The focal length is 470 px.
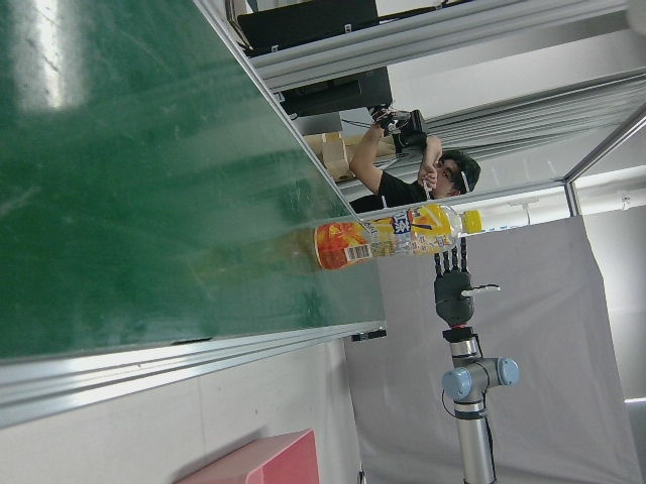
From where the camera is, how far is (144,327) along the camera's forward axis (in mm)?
204

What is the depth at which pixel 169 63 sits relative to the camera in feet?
0.876

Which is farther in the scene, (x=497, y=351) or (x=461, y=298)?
(x=497, y=351)

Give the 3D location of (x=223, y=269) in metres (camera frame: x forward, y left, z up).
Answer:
(0.299, 0.065, -0.018)

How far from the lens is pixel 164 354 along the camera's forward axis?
8.45 inches

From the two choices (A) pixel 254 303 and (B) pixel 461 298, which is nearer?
(A) pixel 254 303

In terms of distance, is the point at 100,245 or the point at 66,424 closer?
the point at 100,245

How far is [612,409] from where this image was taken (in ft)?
5.080

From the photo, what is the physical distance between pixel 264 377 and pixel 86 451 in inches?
19.24

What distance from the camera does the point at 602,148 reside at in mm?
1384

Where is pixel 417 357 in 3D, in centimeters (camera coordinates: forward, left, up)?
(170.4, -34.0, -42.4)

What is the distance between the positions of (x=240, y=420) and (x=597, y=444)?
1355 mm

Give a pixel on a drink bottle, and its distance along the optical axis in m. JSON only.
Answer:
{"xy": [393, 233], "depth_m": 0.642}

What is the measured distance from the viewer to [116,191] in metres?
0.197

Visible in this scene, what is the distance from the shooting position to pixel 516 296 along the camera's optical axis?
166.7 centimetres

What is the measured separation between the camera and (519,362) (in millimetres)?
1638

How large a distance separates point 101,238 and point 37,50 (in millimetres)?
72

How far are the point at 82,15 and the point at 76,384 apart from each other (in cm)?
15.0
